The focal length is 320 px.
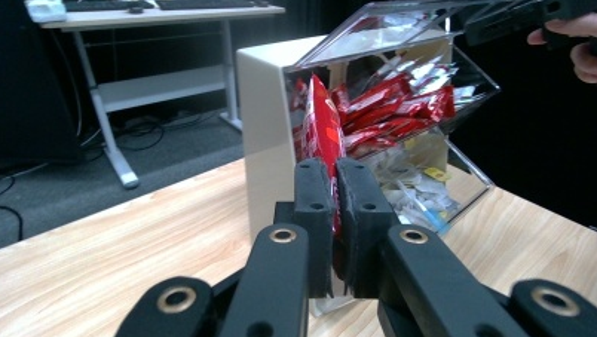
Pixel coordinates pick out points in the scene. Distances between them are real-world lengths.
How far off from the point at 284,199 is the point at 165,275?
187mm

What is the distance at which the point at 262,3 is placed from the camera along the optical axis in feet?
5.41

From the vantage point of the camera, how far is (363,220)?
0.07 m

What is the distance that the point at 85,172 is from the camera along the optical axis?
159.1 cm

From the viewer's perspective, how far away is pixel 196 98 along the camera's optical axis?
2191 mm

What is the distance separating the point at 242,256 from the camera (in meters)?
0.41

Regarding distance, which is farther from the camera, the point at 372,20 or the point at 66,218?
the point at 66,218

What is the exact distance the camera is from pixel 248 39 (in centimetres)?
211.7

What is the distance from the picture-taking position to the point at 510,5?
1.049 feet

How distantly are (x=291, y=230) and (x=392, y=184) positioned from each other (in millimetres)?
363

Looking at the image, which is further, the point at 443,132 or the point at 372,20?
the point at 443,132

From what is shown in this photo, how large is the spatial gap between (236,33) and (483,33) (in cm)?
196.9

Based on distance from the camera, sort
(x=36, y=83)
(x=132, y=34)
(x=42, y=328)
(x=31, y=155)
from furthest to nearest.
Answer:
1. (x=132, y=34)
2. (x=31, y=155)
3. (x=36, y=83)
4. (x=42, y=328)

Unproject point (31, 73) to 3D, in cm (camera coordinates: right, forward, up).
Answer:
(-102.6, 121.5, 36.6)

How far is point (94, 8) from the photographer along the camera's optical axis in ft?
4.23

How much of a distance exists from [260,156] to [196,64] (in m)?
1.79

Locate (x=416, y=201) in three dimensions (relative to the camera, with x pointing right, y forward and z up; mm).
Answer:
(141, 385, -39)

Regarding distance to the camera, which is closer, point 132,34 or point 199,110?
point 132,34

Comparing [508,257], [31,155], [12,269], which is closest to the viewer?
[12,269]

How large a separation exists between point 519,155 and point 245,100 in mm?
1189

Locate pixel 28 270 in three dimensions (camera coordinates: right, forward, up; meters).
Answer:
(-0.315, 0.371, -0.120)

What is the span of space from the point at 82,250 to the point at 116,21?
3.575 ft

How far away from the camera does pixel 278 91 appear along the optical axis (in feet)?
0.84
